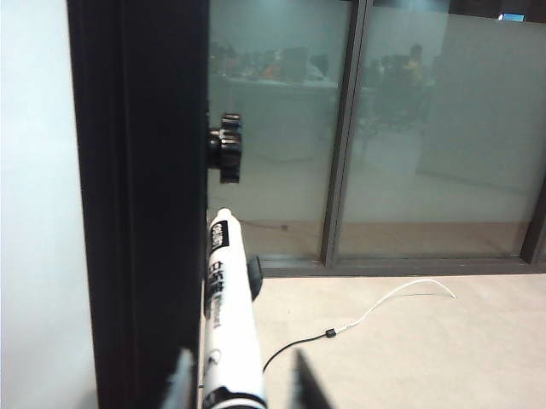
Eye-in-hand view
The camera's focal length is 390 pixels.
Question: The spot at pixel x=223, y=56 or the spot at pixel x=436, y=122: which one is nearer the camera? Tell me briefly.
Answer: The spot at pixel x=223, y=56.

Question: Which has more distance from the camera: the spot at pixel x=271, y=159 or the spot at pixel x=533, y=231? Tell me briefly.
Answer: The spot at pixel x=533, y=231 is farther.

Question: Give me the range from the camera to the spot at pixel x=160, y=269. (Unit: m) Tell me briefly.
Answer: Its depth is about 0.12 m.

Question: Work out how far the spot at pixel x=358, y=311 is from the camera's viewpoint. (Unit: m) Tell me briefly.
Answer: I'd say 1.58 m.

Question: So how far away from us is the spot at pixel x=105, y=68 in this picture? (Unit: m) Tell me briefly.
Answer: 0.10 m from the camera.

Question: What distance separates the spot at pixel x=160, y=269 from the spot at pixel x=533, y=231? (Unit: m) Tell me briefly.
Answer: 2.13 m or so.

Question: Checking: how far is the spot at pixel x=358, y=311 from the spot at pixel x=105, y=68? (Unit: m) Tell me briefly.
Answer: Close to 1.60 m.

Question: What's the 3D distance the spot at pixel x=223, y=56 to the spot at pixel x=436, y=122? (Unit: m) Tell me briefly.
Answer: Straight line: 0.87 m.

